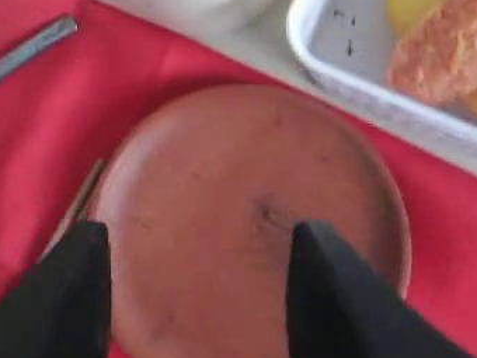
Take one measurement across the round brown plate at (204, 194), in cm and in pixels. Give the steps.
Actual size ≈ 14.5 cm
Edges: (123, 348), (354, 131)
Size in the image = √((354 − 123)² + (348 − 131)²) = 317 px
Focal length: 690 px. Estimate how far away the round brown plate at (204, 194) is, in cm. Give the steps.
Depth = focal length × actual size / size in the image = 690 × 14.5 / 317 = 31.6 cm
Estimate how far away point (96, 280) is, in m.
0.104
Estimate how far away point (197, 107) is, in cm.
33.4
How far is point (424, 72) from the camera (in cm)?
27.8
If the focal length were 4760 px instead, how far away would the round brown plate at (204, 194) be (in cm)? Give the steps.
Depth = focal length × actual size / size in the image = 4760 × 14.5 / 317 = 217.7 cm
